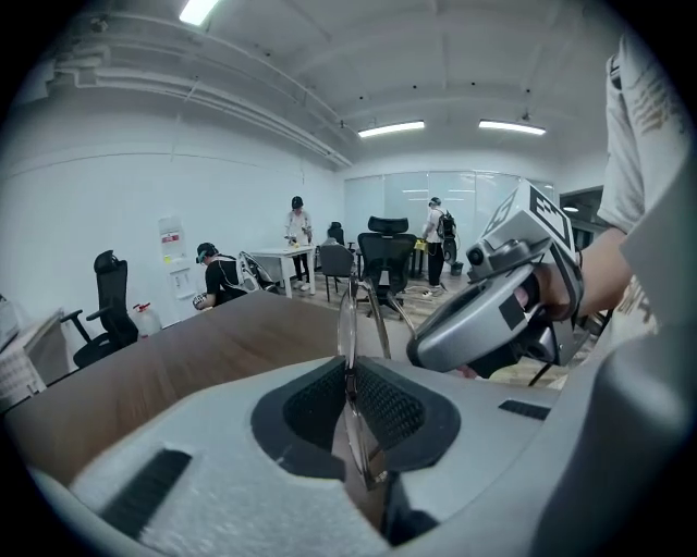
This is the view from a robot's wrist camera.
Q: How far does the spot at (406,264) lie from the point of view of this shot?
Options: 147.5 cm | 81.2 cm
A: 147.5 cm
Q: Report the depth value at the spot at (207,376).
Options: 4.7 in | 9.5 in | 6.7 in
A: 9.5 in
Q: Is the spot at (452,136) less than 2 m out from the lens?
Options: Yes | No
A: No
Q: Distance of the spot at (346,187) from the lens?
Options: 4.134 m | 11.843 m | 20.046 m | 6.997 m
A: 4.134 m
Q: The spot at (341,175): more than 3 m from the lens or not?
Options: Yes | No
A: Yes
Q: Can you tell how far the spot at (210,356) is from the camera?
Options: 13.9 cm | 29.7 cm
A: 29.7 cm
